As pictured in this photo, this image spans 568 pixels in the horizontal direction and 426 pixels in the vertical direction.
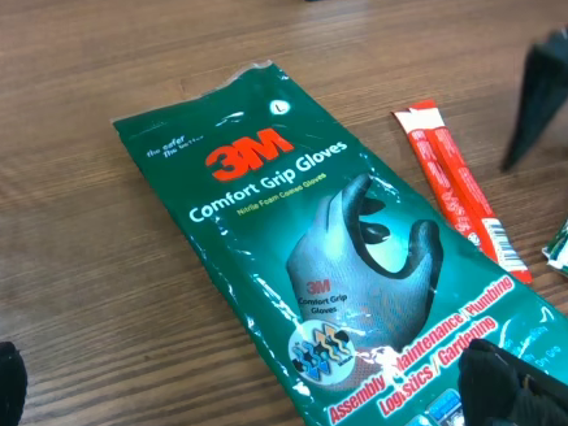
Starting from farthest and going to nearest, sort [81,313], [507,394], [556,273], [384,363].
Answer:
[556,273] > [81,313] > [384,363] > [507,394]

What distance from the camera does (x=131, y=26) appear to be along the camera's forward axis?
402mm

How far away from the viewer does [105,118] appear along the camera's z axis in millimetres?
319

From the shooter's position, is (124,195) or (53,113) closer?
(124,195)

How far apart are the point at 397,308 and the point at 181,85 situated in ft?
0.82

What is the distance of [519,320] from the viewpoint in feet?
0.68

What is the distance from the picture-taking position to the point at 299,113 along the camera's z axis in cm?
30.5

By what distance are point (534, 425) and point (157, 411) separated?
16.8 cm

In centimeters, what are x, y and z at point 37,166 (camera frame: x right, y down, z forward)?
(-17.6, -3.3, 28.5)

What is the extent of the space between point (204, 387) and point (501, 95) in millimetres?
315

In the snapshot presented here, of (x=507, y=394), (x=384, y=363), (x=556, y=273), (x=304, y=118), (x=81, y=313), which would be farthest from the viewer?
(x=304, y=118)

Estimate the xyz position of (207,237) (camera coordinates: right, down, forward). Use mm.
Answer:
(-44, 14, 237)

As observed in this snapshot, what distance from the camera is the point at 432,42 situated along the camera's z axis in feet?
1.30

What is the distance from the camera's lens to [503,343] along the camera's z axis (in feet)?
0.65

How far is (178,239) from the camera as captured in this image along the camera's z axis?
0.831ft

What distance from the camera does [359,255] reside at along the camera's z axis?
0.23m

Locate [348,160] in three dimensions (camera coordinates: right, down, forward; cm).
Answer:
(4.1, -3.4, 27.7)

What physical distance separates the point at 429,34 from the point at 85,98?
1.038 ft

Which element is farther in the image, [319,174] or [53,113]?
[53,113]

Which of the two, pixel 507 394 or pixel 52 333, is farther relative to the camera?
pixel 52 333

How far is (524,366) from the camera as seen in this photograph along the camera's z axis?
0.08 metres

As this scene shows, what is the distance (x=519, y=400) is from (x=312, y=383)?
0.13 m

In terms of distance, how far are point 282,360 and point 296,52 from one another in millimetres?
282
